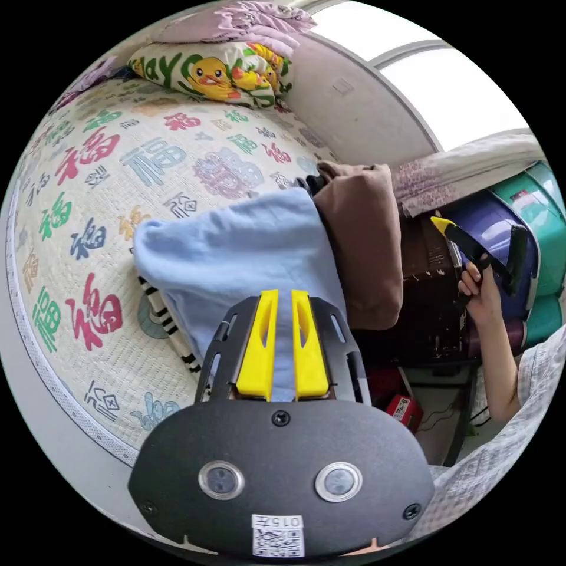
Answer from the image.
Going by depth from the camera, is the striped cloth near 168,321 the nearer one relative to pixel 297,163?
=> yep
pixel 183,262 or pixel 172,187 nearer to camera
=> pixel 183,262
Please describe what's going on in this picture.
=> A black gripper with yellow fingers is held over folded clothes at the edge of a bed covered with colorful Chinese characters, while a person's hand holds another yellow-tipped tool at the right.
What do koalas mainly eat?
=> Koalas mainly eat eucalyptus leaves.
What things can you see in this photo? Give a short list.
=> Bed, pillows, folded clothes, gripper, hand, window
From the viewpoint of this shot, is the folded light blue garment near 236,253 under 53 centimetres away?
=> yep
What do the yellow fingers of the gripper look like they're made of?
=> They look like they are made of plastic.
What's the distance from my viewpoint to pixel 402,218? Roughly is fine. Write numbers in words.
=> seventy-four centimetres
